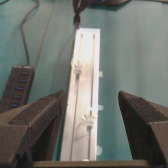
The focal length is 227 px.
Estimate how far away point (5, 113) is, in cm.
10.4
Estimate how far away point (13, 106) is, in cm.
44.0
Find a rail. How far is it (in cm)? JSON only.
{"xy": [80, 117], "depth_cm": 42.6}
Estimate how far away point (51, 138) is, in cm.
13.1
